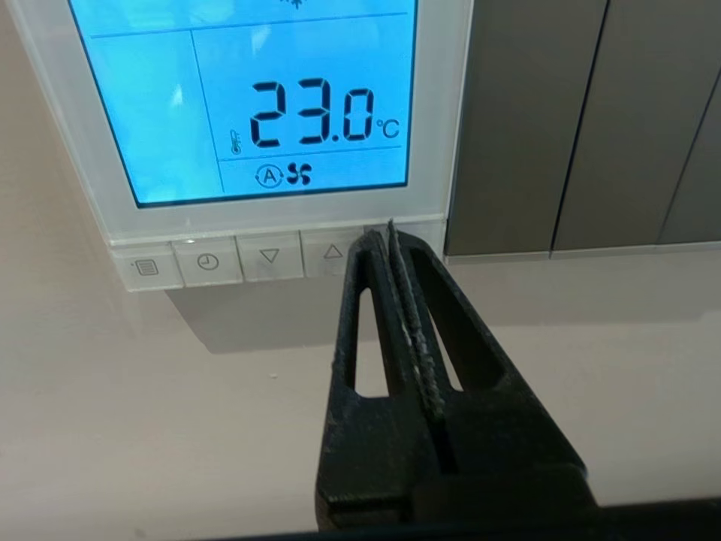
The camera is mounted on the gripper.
Distance from the buttons located at (238, 258) to the spot at (22, 132)?
[A] 11.6 in [B] 5.3 in [C] 25.6 in [D] 2.4 in
-> [D]
If I'm looking through this camera, how far away is the buttons located at (238, 258)?
[A] 4.8 in [B] 2.8 in
-> [A]
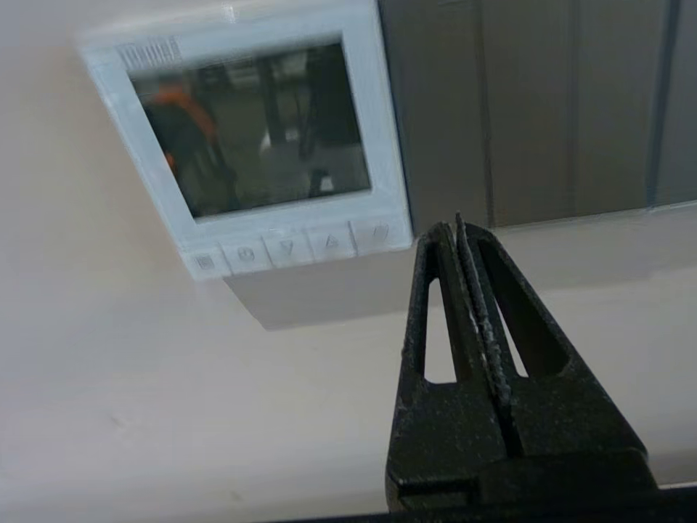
Distance from the buttons located at (289, 249) to the panel located at (380, 110)?
[A] 0.9 in [B] 1.4 in [C] 2.3 in [D] 0.5 in
-> [C]
If I'm looking through this camera, how far away is the panel located at (380, 110)?
[A] 5.6 in [B] 7.9 in [C] 11.1 in [D] 15.7 in
-> [A]
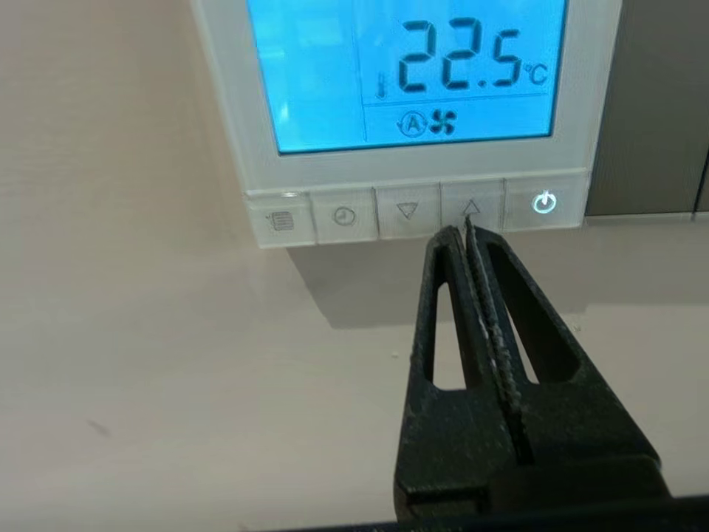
Distance from the white-framed wall control panel located at (410, 167) to the up-arrow key located at (472, 206)?
-> 0.7 in
If I'm looking through this camera, how far away is the spot at (77, 142)?
[A] 11.4 in [B] 5.2 in
-> [B]
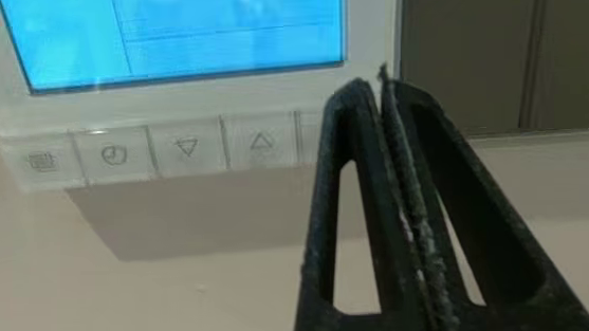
Distance from the buttons located at (151, 151) to the spot at (33, 11)?
[A] 0.3 in [B] 0.7 in [C] 3.2 in [D] 1.5 in
-> [D]
If I'm looking through this camera, how far away is the spot at (59, 216)?
[A] 4.1 in [B] 7.1 in [C] 2.3 in
-> [B]
